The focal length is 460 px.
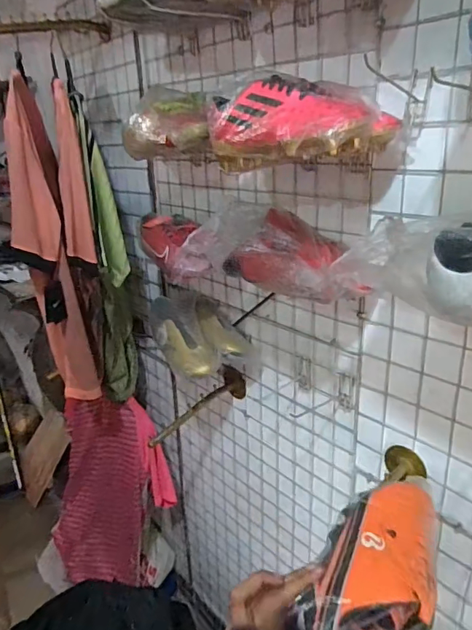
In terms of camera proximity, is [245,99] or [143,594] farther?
[143,594]

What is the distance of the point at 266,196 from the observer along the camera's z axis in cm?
85.5

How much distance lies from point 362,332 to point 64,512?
1.29 m

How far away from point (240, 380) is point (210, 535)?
23.96 inches

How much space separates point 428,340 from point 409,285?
0.23 meters

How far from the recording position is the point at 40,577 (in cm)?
161.7

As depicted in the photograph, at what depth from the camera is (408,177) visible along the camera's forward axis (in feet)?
2.10

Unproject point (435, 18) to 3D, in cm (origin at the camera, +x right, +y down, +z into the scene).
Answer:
(24.5, -36.4, 56.6)

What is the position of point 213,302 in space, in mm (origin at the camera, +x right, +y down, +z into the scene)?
(-50, -29, 1043)

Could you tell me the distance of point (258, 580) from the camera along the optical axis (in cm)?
38.3

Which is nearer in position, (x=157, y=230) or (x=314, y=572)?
(x=314, y=572)

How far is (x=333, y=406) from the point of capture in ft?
2.84

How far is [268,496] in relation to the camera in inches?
43.99

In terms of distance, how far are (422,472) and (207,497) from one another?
75.7 centimetres

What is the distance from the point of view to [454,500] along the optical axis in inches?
28.57

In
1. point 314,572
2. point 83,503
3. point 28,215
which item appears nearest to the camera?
point 314,572

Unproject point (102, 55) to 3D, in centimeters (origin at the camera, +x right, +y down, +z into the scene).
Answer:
(-33.8, -65.4, 116.5)

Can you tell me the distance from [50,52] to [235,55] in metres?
0.50

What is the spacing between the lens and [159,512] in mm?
1600

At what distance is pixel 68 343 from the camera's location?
1.04 metres

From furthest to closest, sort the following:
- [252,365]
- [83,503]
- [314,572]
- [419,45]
[83,503] → [252,365] → [419,45] → [314,572]

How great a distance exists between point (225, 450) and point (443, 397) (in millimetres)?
657
